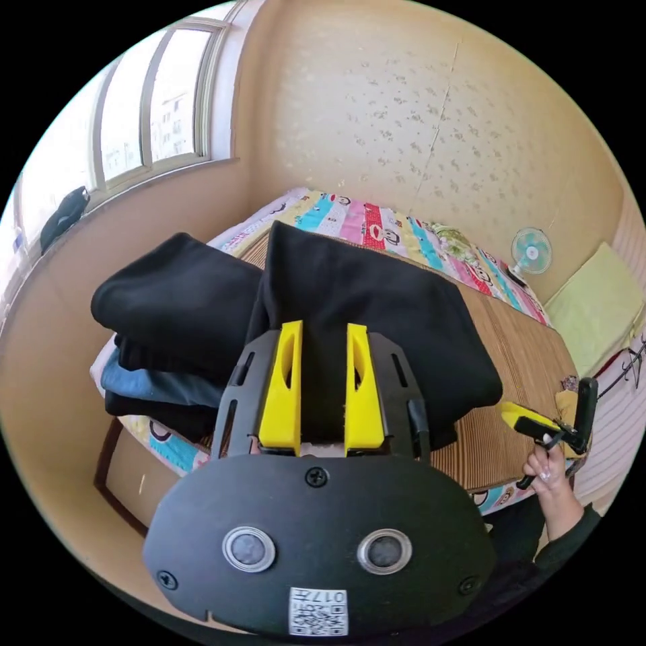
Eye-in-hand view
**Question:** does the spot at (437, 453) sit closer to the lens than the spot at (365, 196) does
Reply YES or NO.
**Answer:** YES.

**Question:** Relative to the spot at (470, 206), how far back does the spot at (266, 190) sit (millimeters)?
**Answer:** 350

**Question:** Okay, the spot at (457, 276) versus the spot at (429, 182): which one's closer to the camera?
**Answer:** spot at (457, 276)

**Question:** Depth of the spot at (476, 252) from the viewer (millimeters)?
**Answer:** 1145

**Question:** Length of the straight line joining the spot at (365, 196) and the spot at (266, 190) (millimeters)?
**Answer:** 863

